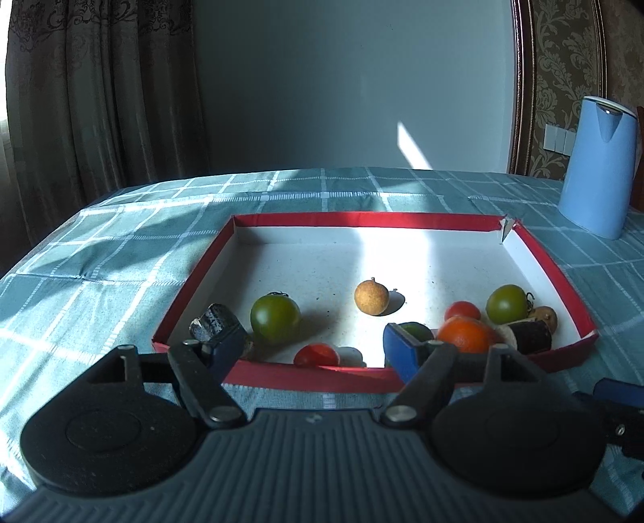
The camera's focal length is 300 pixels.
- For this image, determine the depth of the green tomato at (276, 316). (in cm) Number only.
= 19.0
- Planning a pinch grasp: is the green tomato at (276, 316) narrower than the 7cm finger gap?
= Yes
